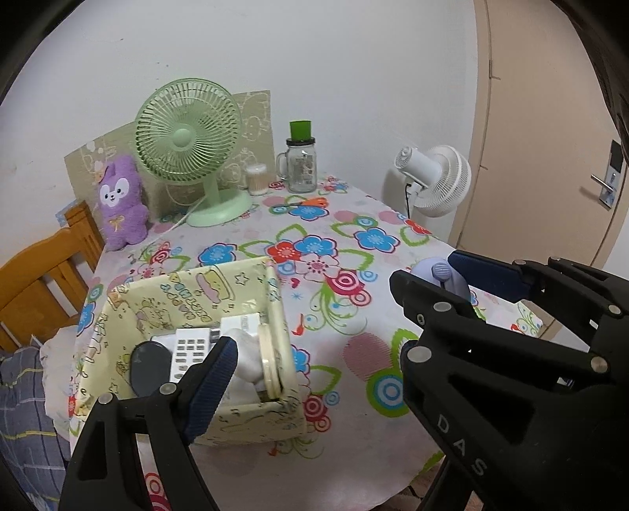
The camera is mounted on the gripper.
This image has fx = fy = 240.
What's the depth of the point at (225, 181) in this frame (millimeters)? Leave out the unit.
605
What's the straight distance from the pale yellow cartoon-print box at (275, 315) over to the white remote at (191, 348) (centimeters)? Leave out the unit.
12.7
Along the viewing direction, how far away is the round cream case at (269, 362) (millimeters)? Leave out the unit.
174
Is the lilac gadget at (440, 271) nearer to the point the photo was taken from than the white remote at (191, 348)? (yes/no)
Yes
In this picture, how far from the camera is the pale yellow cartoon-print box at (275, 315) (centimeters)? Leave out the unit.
18.2
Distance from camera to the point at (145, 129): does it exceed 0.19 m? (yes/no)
Yes
